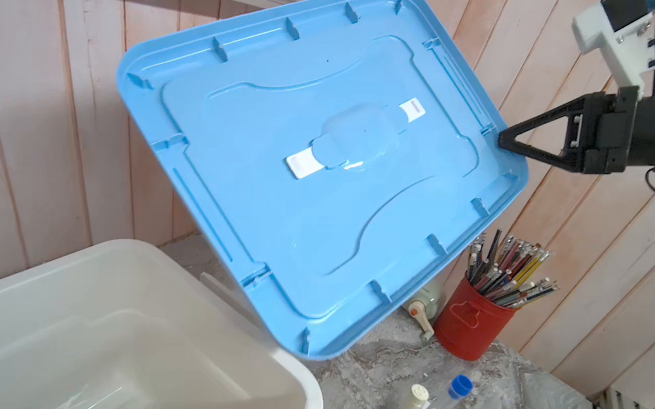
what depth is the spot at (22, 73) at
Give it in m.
0.351

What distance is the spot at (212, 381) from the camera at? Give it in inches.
11.6

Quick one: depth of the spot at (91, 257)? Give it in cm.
28.7

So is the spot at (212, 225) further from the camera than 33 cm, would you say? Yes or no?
No

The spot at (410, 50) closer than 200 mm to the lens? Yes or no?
No

